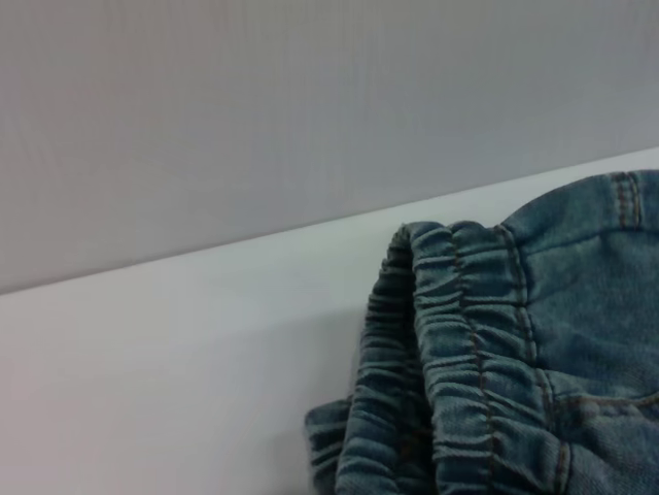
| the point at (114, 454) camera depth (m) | 0.253 |
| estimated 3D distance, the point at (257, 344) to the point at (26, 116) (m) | 0.138 |
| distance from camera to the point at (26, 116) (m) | 0.261 |
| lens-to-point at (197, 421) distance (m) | 0.262 |
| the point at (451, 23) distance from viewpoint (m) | 0.288 |
